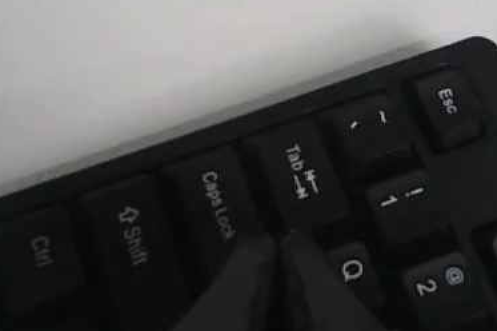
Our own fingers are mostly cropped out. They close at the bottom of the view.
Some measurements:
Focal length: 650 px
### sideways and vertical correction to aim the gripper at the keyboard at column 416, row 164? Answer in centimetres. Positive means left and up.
[-3.2, 1.5]

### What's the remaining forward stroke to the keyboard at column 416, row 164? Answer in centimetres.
3.3

